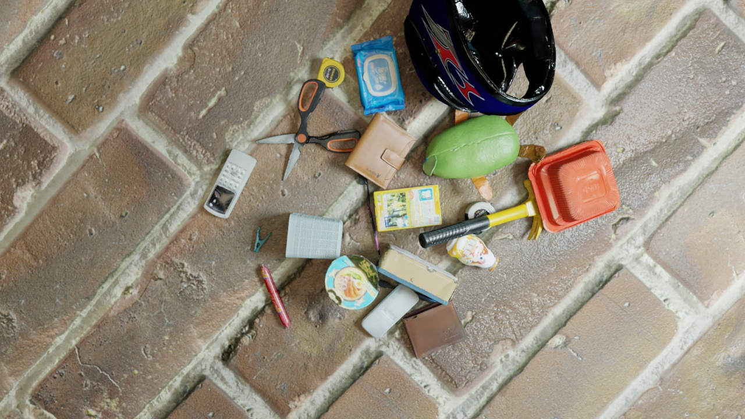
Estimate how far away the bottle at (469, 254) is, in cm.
113.8
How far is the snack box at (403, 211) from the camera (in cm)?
114.9
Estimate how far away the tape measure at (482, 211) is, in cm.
114.9
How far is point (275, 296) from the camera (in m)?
1.158
